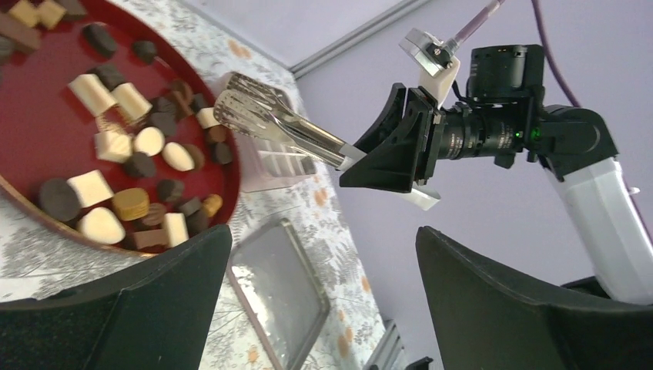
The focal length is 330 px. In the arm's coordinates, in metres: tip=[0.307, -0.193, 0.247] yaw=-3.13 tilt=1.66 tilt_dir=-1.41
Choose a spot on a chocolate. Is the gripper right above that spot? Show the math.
Chocolate: at (60, 204)
Where the gripper would land: (45, 349)
Offset right in the image ≈ -0.056 m, after correcting for the viewing angle (in raw pixels, the point is right of the landing spot)
Offset up in the image ≈ 0.086 m
Image right, in the arm's axes = (cos(yaw), sin(yaw)) = (cos(-3.13), sin(-3.13)) = (-1.000, -0.012)
Image up, in the arm's axes = (-sin(yaw), cos(yaw)) = (0.012, -1.000)
Move = offset right · image right + offset up · image up = -0.056 · (-1.000, -0.012) + 0.086 · (0.012, -1.000) = (0.057, -0.085) m
New position = tip + move = (0.307, -0.193) + (0.057, -0.085) = (0.364, -0.278) m
Distance to move = √(0.057² + (-0.085)²) = 0.102 m
Lined up (within 0.02 m)? 0.102 ≥ 0.02, so no
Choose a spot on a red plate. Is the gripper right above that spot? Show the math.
Red plate: at (46, 119)
Where the gripper would land: (45, 349)
Offset right in the image ≈ -0.105 m
Offset up in the image ≈ 0.155 m
Image right, in the arm's axes = (cos(yaw), sin(yaw)) = (cos(-3.13), sin(-3.13)) = (-1.000, -0.012)
Image up, in the arm's axes = (-sin(yaw), cos(yaw)) = (0.012, -1.000)
Move = offset right · image right + offset up · image up = -0.105 · (-1.000, -0.012) + 0.155 · (0.012, -1.000) = (0.107, -0.154) m
New position = tip + move = (0.307, -0.193) + (0.107, -0.154) = (0.414, -0.347) m
Distance to move = √(0.107² + (-0.154)²) = 0.188 m
Lined up (within 0.02 m)? 0.188 ≥ 0.02, so no
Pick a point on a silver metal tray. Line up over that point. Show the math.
Silver metal tray: at (270, 273)
Where the gripper would land: (45, 349)
Offset right in the image ≈ 0.209 m
Offset up in the image ≈ 0.189 m
Image right, in the arm's axes = (cos(yaw), sin(yaw)) = (cos(-3.13), sin(-3.13)) = (-1.000, -0.012)
Image up, in the arm's axes = (-sin(yaw), cos(yaw)) = (0.012, -1.000)
Move = offset right · image right + offset up · image up = 0.209 · (-1.000, -0.012) + 0.189 · (0.012, -1.000) = (-0.207, -0.192) m
New position = tip + move = (0.307, -0.193) + (-0.207, -0.192) = (0.100, -0.385) m
Distance to move = √((-0.207)² + (-0.192)²) = 0.282 m
Lined up to begin with (within 0.02 m)? 0.282 ≥ 0.02, so no
